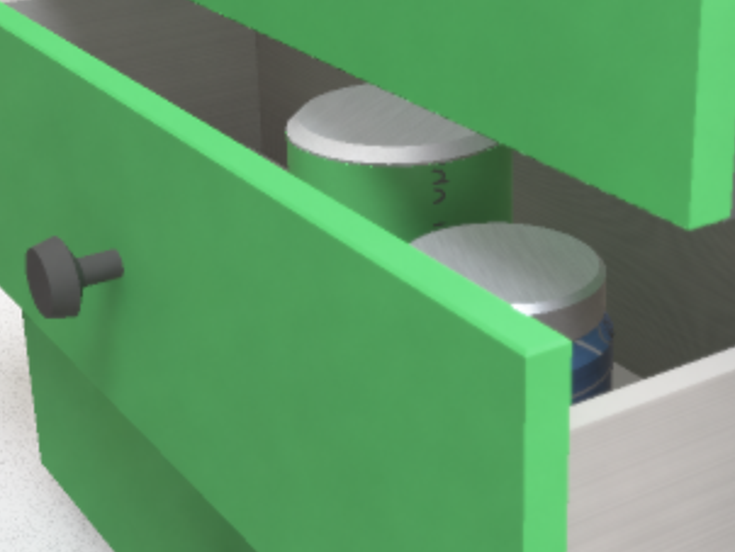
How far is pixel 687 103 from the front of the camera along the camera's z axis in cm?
32.1

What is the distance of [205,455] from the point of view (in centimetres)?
49.1

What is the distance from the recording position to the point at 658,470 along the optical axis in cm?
35.6

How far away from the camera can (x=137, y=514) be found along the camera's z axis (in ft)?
2.222

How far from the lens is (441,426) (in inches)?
14.00

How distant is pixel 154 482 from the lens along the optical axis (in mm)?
647

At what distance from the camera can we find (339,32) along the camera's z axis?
44.0cm
